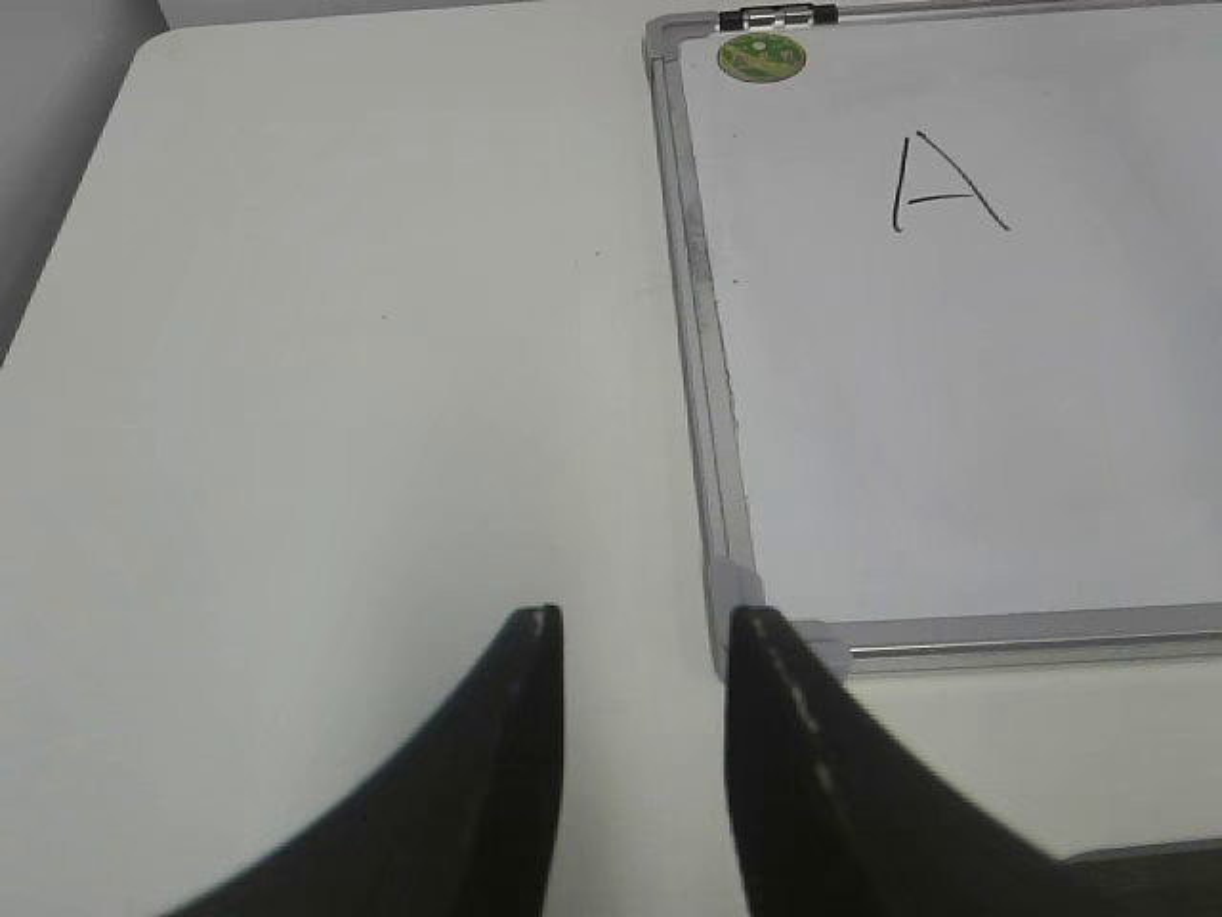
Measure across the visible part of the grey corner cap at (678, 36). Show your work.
Real span ≈ 4.5 cm
Opposite edges: (645, 39), (711, 34)
Apparent span = √((711 − 645)² + (39 − 34)²) = 66 px
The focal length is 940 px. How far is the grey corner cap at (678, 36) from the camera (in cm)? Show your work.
Distance from the camera = focal length × real span / apparent span = 940 × 4.5 / 66 = 64.1 cm
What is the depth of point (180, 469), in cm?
43.1
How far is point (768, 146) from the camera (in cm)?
54.9
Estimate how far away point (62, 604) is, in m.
0.39
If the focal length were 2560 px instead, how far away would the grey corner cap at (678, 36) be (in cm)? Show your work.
Distance from the camera = focal length × real span / apparent span = 2560 × 4.5 / 66 = 174.5 cm
